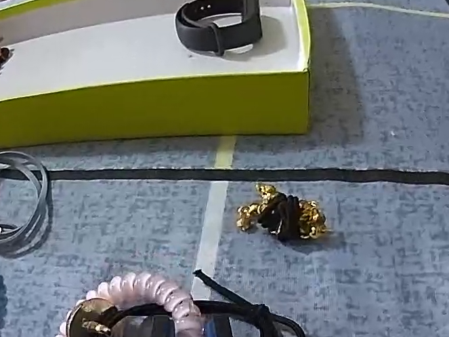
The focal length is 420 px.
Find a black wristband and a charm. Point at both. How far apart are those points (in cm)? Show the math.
Black wristband: at (198, 34), depth ≈ 21.8 cm
Charm: at (288, 217), depth ≈ 13.6 cm
Difference across the image ≈ 10.9 cm
Depth difference = 21.8 - 13.6 = 8.2 cm
Straight-line distance = √(difference across the image² + depth difference²) = √(10.9² + 8.2²) = 13.6 cm
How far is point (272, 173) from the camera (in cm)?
16.2
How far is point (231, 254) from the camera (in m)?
0.144
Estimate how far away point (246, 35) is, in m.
0.213
